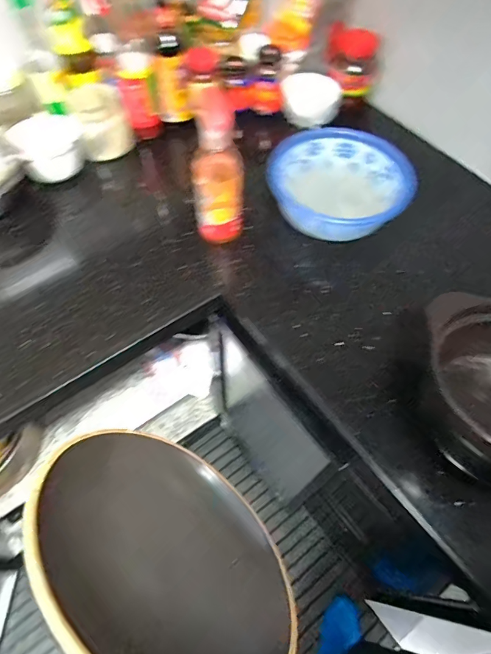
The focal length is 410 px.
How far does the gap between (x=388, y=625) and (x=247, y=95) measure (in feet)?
4.198

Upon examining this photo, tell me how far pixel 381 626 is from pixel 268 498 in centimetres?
40.6

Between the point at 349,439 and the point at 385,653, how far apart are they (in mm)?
399

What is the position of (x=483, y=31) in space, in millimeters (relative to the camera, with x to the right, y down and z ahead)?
(454, -565, 790)

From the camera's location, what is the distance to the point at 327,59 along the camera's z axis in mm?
905

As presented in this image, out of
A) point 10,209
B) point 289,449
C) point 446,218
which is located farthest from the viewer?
point 289,449

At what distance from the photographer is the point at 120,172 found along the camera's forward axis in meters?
0.898

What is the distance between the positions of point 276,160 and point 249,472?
86.9cm

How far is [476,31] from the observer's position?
80.9 centimetres

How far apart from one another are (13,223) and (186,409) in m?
0.703

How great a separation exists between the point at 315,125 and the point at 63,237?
57.6cm

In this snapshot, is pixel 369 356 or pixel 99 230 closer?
pixel 369 356

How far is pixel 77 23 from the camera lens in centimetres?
74.4

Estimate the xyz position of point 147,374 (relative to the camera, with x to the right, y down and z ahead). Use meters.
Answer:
(-0.241, 0.117, 1.013)

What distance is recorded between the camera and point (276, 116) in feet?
2.856

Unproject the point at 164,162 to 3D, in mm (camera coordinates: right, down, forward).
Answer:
(-186, -379, 955)

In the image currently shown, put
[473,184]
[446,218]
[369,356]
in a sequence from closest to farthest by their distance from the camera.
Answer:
[369,356] < [473,184] < [446,218]

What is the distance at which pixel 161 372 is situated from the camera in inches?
40.01

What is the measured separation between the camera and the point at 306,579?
1.101m

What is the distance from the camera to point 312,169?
78.8 centimetres

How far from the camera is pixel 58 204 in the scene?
2.703 feet

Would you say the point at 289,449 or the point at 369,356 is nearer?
the point at 369,356
